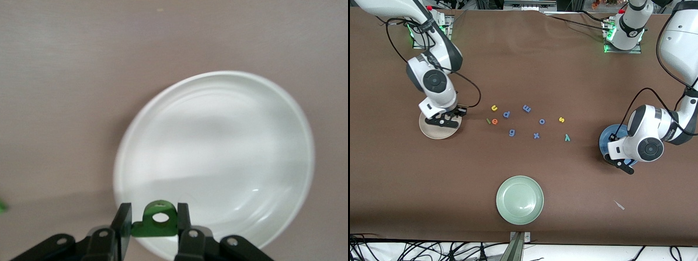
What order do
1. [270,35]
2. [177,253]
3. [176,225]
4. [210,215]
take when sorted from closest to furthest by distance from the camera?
[177,253]
[176,225]
[270,35]
[210,215]

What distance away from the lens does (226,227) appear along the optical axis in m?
0.255

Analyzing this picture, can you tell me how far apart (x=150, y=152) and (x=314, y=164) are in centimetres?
19.4

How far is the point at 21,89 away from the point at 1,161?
7.0cm

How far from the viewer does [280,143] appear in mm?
241

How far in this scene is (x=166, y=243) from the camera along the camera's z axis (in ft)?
0.782

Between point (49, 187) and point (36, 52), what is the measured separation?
4.91 inches

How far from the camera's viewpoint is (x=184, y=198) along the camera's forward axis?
241 mm

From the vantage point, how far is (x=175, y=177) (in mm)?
234

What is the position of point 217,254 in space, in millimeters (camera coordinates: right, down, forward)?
(21, 60, 107)

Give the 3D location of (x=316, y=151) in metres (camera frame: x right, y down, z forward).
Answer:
(0.166, 0.024, 0.262)

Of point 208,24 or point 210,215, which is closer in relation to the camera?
point 208,24

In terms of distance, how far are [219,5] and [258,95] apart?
92 millimetres

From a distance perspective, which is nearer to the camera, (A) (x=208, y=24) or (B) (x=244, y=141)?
(A) (x=208, y=24)

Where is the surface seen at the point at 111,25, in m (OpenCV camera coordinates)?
(-0.056, -0.093, 0.200)

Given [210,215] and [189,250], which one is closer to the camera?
[189,250]

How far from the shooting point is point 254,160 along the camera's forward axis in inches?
9.72

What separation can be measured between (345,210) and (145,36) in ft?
1.044

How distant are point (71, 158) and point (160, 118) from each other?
0.308ft

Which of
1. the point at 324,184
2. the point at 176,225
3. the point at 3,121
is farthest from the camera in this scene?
the point at 324,184

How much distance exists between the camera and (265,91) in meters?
0.214

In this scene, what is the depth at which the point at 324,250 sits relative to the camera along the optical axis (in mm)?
293

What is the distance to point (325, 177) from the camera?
0.271m
